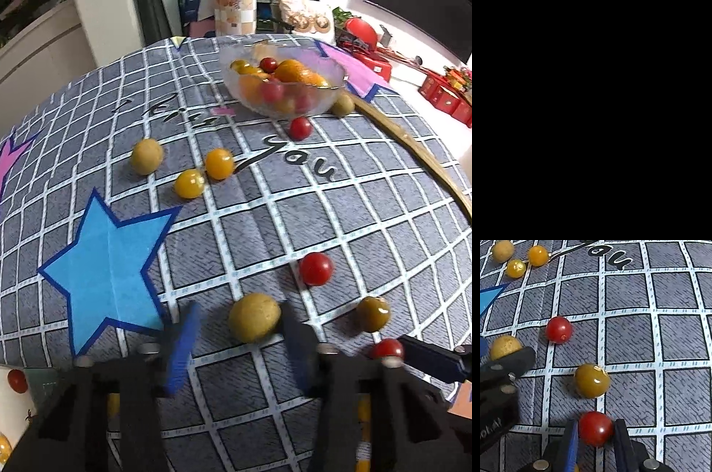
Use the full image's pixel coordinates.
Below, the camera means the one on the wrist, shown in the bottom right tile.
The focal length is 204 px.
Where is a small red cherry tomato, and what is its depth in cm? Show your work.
Location: (595, 428)
Edge pixels: (593, 447), (596, 411)
Size in the image = sqrt((596 - 593)^2 + (447 - 411)^2) = 36 px
Actual size: about 2.2 cm
Depth = focal length * actual size / size in the image = 204 * 2.2 / 36 = 12.5 cm
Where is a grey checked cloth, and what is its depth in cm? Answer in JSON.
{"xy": [699, 348], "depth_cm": 12.8}
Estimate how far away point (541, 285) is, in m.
0.172
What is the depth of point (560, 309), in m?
0.159
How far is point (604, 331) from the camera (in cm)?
14.6
